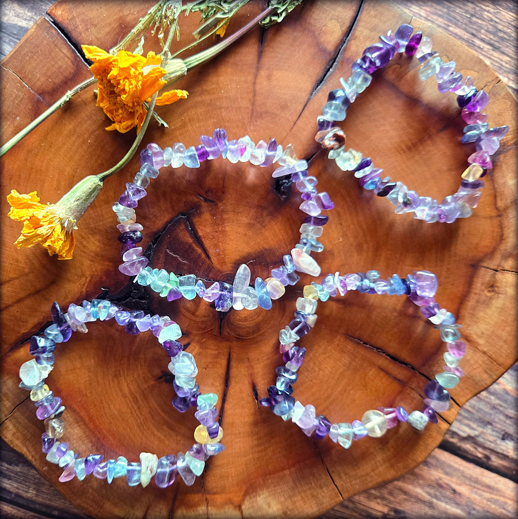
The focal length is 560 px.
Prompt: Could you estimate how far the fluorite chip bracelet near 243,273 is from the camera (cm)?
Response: Its depth is about 19.0 cm.

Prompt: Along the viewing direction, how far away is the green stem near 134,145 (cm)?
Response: I'd estimate 17.8 cm.

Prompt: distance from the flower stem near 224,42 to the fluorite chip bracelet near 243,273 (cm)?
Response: Looks like 7.8 cm.

